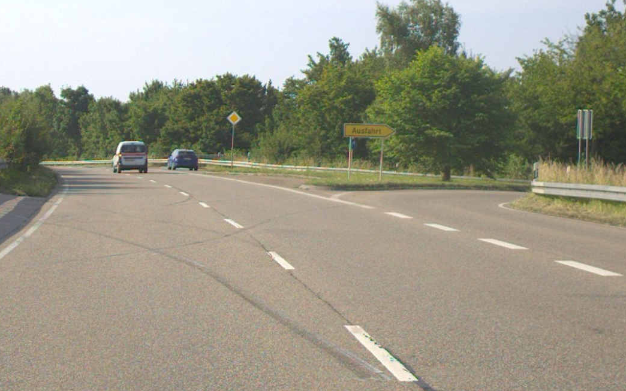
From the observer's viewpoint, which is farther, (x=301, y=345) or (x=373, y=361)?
(x=301, y=345)

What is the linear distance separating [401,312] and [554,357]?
396cm

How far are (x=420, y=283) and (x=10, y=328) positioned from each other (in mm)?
6784

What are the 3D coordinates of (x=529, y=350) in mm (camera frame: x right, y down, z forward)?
(1588, 1135, 15214)

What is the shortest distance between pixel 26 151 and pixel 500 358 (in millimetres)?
48826

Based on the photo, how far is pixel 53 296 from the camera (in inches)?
779

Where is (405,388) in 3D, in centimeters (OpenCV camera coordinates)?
(57, 118, 1275)

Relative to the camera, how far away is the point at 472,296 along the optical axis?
2020cm

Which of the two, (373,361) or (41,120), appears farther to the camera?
(41,120)

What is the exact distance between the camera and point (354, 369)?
13871mm

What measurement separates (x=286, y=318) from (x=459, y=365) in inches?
150

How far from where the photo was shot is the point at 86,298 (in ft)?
64.4

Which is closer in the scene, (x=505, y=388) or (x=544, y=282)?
(x=505, y=388)

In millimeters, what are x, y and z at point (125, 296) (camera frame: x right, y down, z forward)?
(-1823, 972, 19936)

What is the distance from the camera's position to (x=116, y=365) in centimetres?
1394

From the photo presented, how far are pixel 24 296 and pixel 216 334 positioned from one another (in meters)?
4.00

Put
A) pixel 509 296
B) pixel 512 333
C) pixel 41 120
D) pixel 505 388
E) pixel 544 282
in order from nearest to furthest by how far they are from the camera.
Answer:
1. pixel 505 388
2. pixel 512 333
3. pixel 509 296
4. pixel 544 282
5. pixel 41 120

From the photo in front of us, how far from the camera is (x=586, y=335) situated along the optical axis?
16.3m

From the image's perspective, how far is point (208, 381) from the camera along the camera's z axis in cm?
1314

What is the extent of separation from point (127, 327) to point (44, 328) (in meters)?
0.71

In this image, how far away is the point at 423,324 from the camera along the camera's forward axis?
1712 cm

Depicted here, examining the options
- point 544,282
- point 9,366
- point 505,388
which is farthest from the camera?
point 544,282

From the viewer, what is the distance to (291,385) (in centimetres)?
1281
